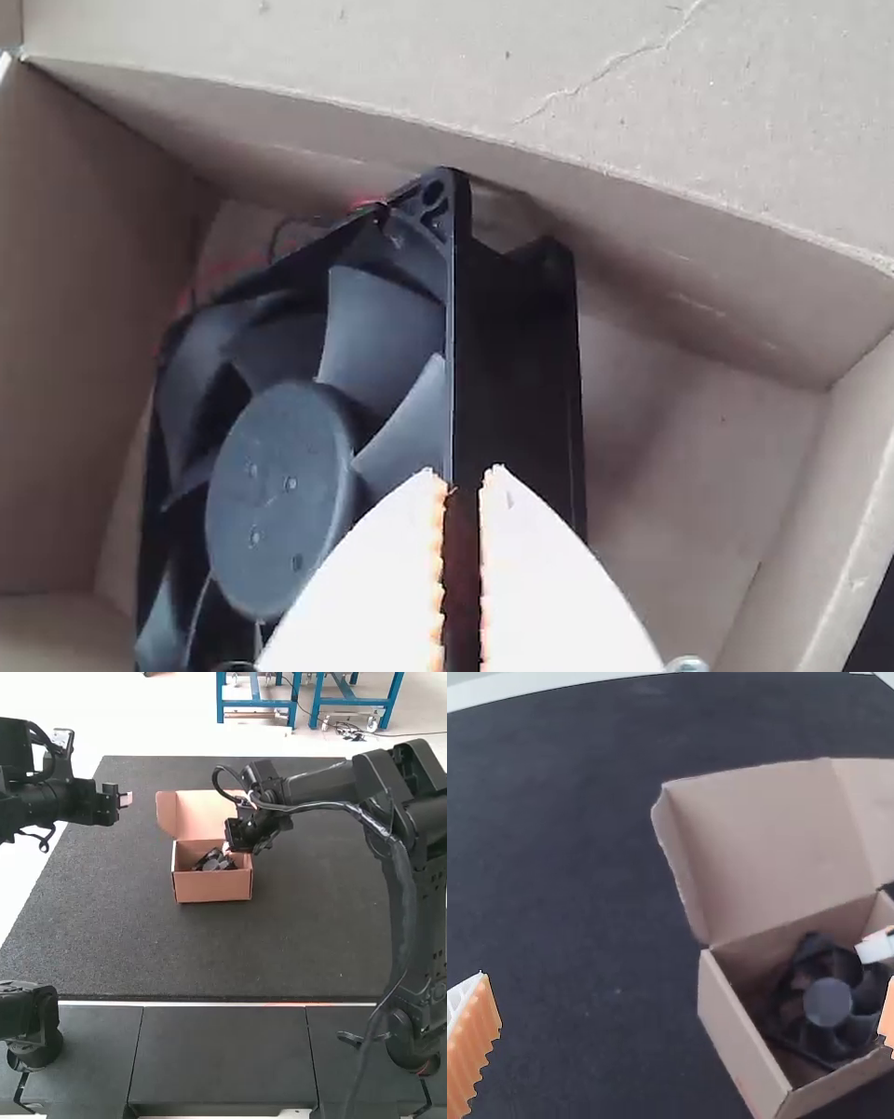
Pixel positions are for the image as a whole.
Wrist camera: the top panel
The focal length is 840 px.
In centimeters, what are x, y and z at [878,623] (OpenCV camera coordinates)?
(10.1, 6.6, 16.0)

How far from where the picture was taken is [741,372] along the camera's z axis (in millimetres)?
183

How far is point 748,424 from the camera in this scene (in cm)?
18.0

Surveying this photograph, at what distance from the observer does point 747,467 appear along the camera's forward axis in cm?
17.9

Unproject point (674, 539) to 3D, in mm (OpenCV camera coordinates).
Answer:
(52, 47, 182)

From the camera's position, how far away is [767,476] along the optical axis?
17.7 cm

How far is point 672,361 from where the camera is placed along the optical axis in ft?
0.624

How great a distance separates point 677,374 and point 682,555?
42 millimetres

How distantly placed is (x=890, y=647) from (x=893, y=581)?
16 mm

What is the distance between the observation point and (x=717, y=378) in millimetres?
185

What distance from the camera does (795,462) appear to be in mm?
175

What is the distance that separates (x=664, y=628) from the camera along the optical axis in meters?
0.179

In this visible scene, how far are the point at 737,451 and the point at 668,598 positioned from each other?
3.8cm
